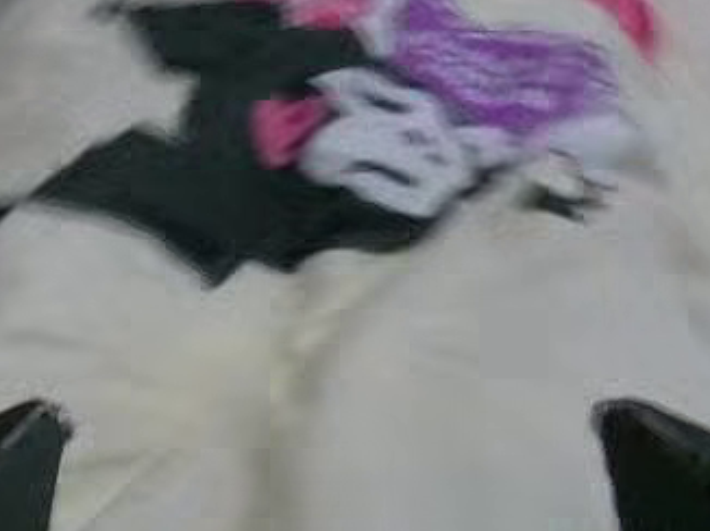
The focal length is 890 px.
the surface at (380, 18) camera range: 41.1 cm.
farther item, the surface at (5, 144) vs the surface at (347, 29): The surface at (347, 29).
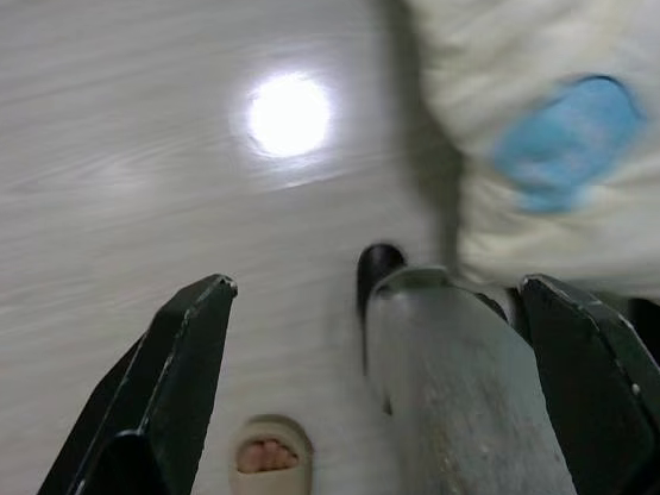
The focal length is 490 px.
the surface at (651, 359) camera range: 7.4 cm.
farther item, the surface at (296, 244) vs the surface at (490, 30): The surface at (296, 244).
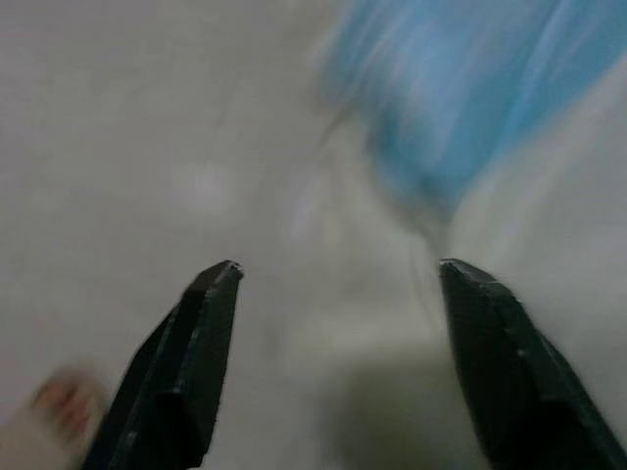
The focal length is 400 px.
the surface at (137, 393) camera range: 6.9 cm.
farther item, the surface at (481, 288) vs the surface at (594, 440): The surface at (481, 288).
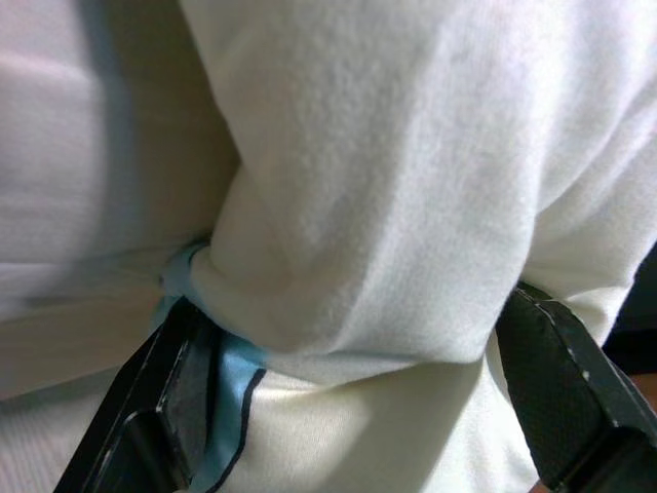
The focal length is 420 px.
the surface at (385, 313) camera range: 6.2 cm.
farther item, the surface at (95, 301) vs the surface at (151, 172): The surface at (95, 301).
